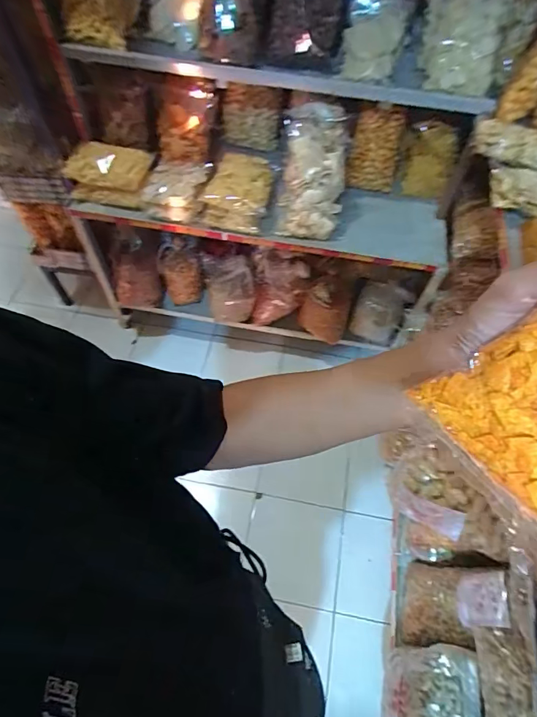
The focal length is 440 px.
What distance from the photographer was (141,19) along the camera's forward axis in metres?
1.054

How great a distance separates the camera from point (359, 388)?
340 millimetres

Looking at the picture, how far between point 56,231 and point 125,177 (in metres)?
0.430

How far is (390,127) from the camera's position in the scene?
1.167 m

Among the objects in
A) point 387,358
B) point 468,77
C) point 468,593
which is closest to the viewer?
point 387,358

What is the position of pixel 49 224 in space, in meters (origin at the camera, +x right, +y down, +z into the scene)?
(-0.737, -0.451, 1.467)

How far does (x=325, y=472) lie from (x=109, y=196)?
107.7 centimetres

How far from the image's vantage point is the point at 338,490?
144.3 centimetres

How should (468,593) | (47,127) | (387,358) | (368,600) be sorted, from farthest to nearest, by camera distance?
(368,600) → (47,127) → (468,593) → (387,358)

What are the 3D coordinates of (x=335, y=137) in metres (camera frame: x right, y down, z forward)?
(0.175, -0.576, 1.135)

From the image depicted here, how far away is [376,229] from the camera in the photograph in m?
1.293

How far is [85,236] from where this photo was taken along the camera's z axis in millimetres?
1455

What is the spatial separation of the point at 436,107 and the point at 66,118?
0.961 meters

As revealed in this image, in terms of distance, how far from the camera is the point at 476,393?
240 millimetres

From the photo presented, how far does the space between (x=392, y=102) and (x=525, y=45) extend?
0.337 m

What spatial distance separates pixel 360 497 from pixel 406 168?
101.9 cm

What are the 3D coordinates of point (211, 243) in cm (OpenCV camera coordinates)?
(-20.4, -40.9, 155.0)

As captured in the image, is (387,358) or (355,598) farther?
(355,598)

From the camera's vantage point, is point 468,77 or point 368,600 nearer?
point 468,77

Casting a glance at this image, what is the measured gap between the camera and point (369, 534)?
4.547 ft

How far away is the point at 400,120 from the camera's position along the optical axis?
1149 millimetres

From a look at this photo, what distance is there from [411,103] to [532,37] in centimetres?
31.0
